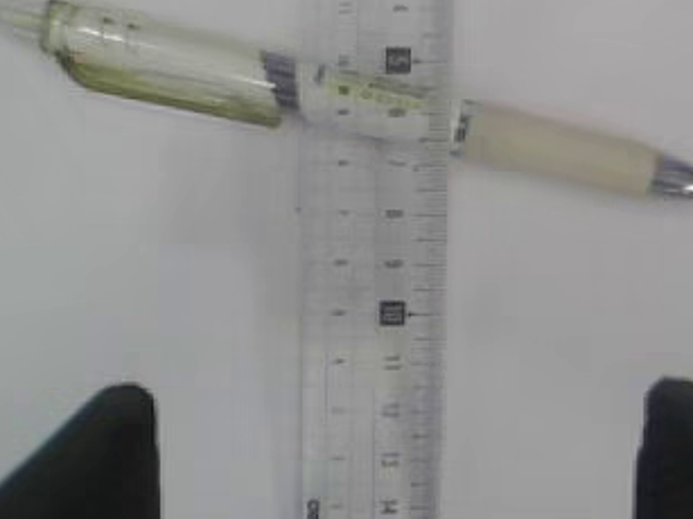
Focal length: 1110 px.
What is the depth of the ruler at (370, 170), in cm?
22.4
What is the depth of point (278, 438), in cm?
22.5
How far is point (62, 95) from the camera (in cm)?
22.3
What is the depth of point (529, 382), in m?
0.226
